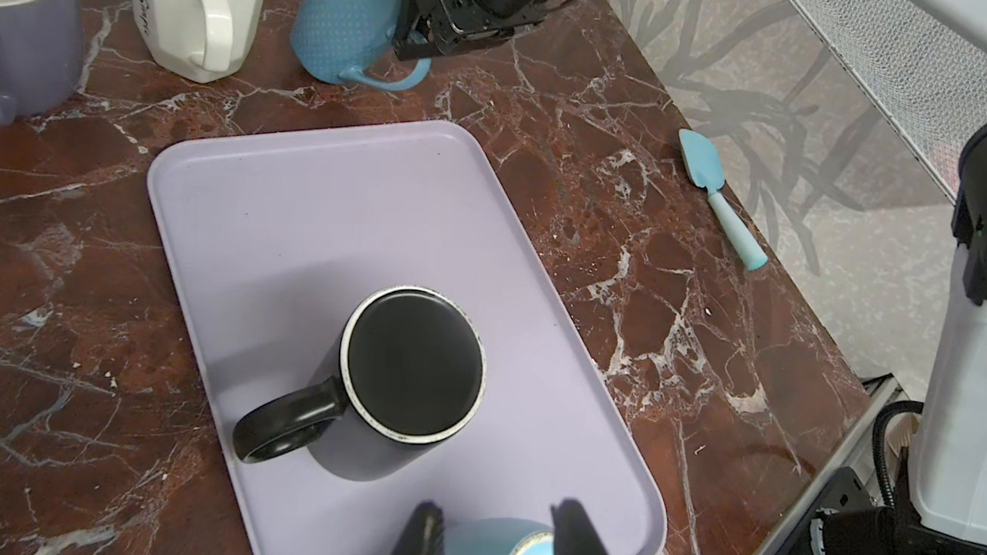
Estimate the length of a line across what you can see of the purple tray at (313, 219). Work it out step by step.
True span ≈ 27.1 cm
Edge pixels: (216, 425), (569, 317)
Apparent span = √((569 - 216)² + (425 - 317)²) = 369 px
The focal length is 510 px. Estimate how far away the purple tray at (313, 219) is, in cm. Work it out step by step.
Depth = focal length · true span / apparent span = 510 · 27.1 / 369 = 37.5 cm
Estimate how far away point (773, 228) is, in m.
0.759
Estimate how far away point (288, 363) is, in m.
0.325
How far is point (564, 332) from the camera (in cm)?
43.9
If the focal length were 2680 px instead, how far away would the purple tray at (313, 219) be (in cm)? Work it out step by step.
Depth = focal length · true span / apparent span = 2680 · 27.1 / 369 = 196.8 cm
